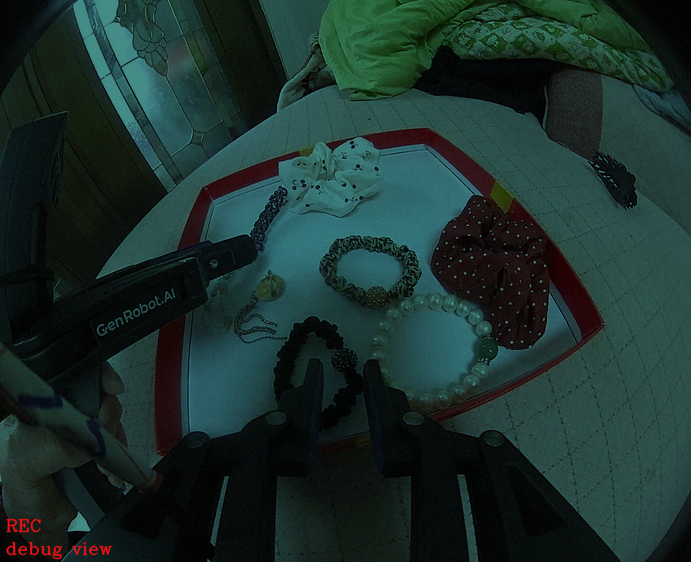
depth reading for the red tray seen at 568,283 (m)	0.122
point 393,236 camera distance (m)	0.187
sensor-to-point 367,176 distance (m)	0.189
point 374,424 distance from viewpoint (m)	0.081
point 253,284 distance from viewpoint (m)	0.184
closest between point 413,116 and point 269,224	point 269,224
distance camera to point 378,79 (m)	0.339
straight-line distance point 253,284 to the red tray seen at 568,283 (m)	0.216
